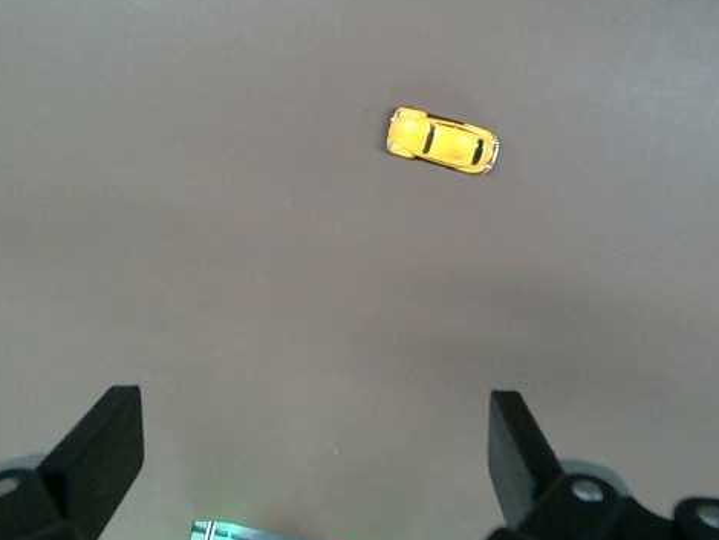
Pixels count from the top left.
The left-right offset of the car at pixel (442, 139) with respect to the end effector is 9.4 cm right.
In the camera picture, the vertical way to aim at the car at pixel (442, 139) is up.
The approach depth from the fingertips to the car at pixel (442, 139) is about 41.6 cm.
